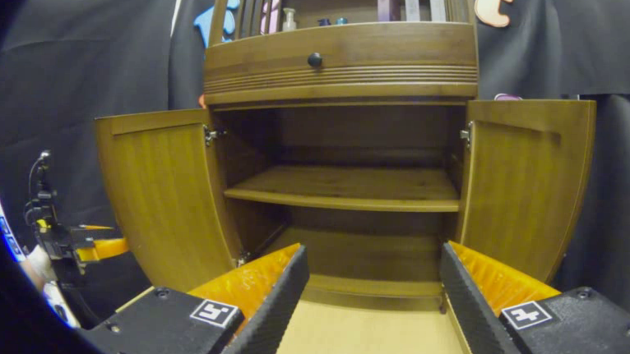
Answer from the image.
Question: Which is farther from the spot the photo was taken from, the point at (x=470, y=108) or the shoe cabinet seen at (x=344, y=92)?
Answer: The shoe cabinet seen at (x=344, y=92) is more distant.

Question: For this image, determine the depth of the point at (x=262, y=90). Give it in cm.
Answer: Its depth is about 46.5 cm.

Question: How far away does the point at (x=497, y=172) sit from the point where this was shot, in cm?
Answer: It's 29.2 cm away.

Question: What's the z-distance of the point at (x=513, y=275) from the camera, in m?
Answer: I'd say 0.088 m.

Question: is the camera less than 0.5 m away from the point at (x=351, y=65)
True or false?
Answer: true

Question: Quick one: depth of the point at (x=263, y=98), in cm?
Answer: I'd estimate 46.9 cm.

